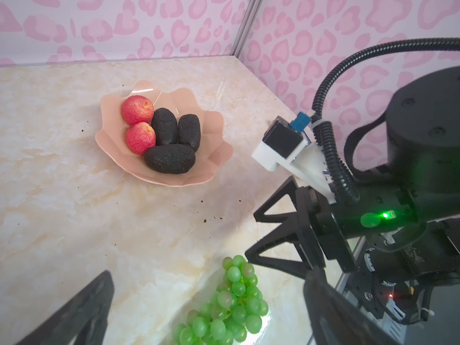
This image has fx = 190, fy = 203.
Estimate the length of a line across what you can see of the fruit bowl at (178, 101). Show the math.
Physical span ≈ 24.1 cm
Opposite edges: (102, 123), (232, 147)
Span in the image = √((232 - 102)² + (147 - 123)²) = 132 px
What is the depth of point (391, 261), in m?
0.370
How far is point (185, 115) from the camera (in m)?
0.410
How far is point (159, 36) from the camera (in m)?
0.589
